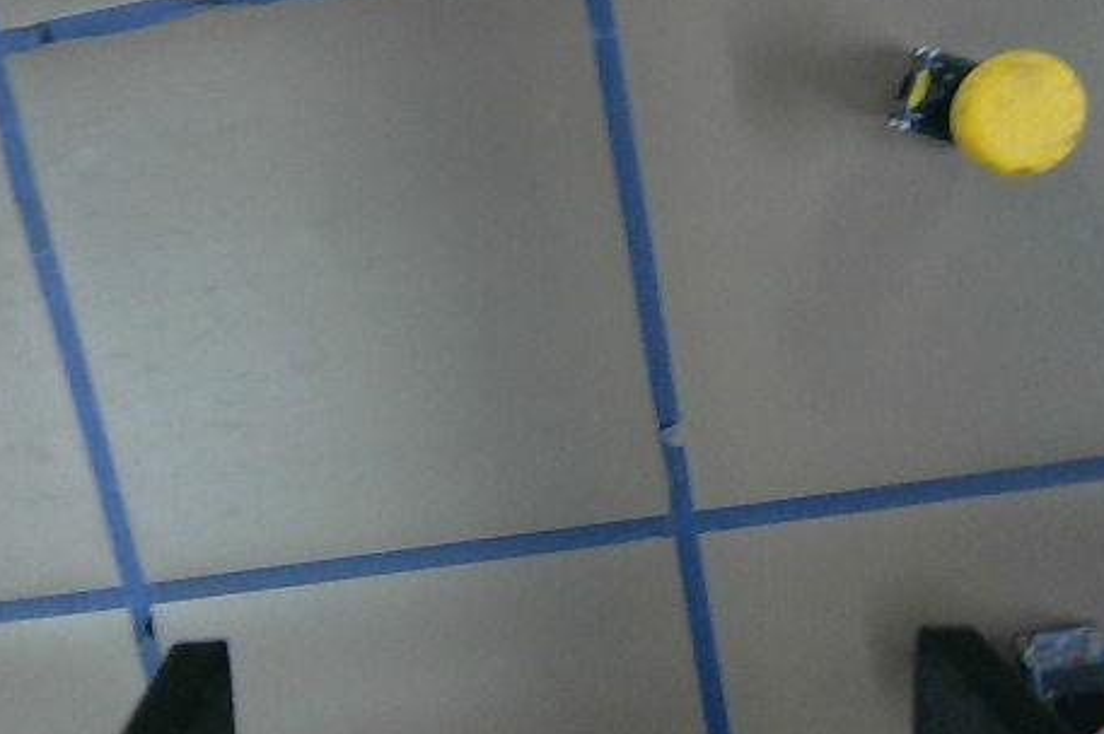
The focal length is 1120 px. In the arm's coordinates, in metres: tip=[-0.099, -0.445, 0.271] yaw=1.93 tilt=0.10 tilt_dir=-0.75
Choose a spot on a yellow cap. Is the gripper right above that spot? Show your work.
Yellow cap: at (1018, 109)
Spot straight below the gripper: (581, 296)
Gap right in the picture ≈ 0.131 m
Gap up in the picture ≈ 0.071 m
Picture right, in the arm's axes = (cos(yaw), sin(yaw)) = (cos(1.93), sin(1.93)) = (-0.352, 0.936)
Picture up, in the arm's axes = (-sin(yaw), cos(yaw)) = (-0.936, -0.352)
Move = gap right * picture right + gap up * picture up = 0.131 * (-0.352, 0.936) + 0.071 * (-0.936, -0.352) = (-0.113, 0.098) m
New position = tip + move = (-0.099, -0.445) + (-0.113, 0.098) = (-0.212, -0.347) m
Distance to move = sqrt((-0.113)^2 + 0.098^2) = 0.150 m
Lined up (within 0.02 m)? 0.150 >= 0.02, so no
